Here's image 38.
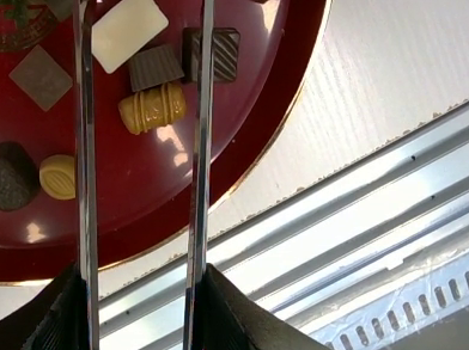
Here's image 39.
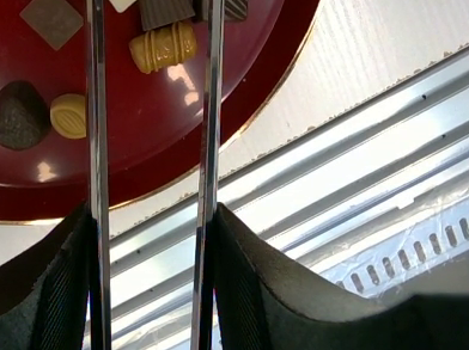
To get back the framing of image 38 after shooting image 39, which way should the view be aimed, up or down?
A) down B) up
B
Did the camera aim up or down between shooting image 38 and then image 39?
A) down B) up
A
